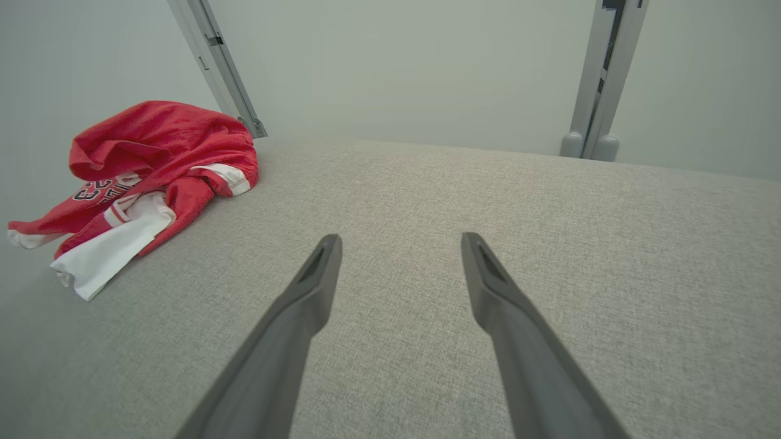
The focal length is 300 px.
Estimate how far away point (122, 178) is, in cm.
32.0
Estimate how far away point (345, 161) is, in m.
0.41
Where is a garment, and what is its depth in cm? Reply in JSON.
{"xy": [165, 134], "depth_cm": 34.4}
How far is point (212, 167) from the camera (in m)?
0.36
